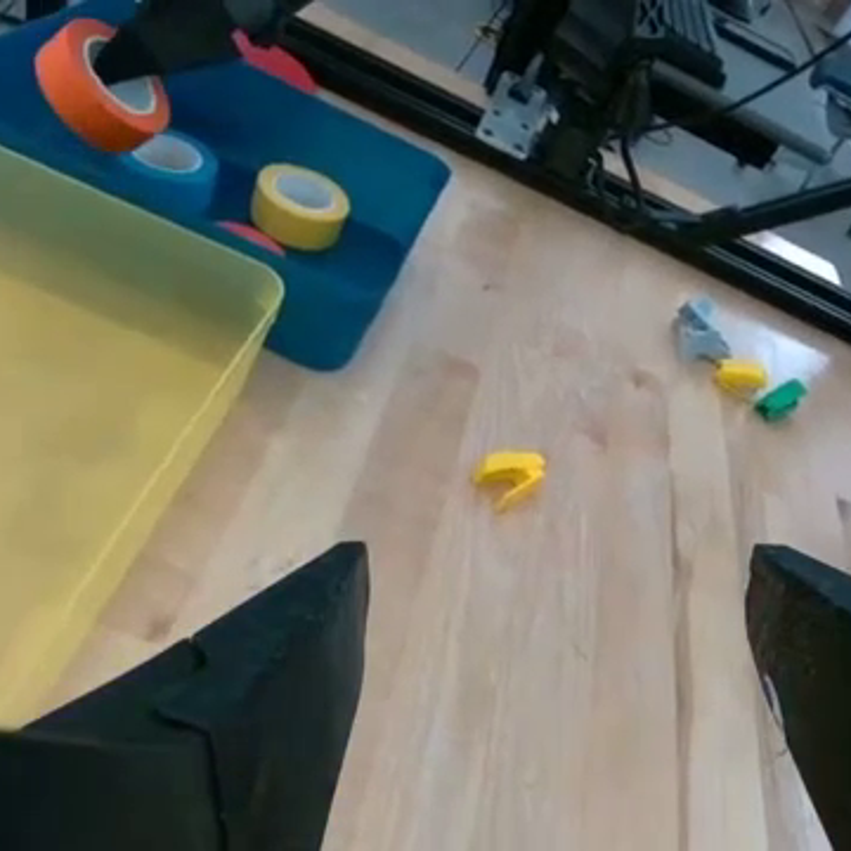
The alignment correction needed for the yellow roll in the gripper frame is 127 mm to the left and 25 mm up.
Along where the gripper points, the separation between its tips and the yellow roll is 414 mm.
